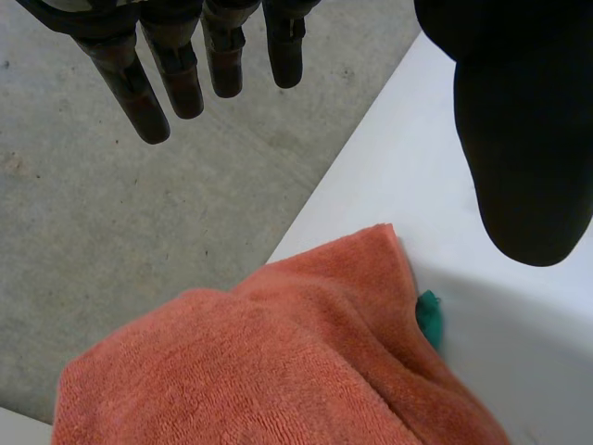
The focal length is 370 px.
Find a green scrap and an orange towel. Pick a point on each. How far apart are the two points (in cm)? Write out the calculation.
Green scrap: at (428, 319), depth ≈ 26.4 cm
Orange towel: at (259, 371), depth ≈ 20.1 cm
Difference in the image plane ≈ 11.7 cm
Depth difference = 26.4 − 20.1 = 6.3 cm
Total distance = √(difference in the image plane² + depth difference²) = √(11.7² + 6.3²) = 13.3 cm
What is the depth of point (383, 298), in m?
0.303
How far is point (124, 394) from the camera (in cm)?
22.7
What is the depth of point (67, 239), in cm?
56.1
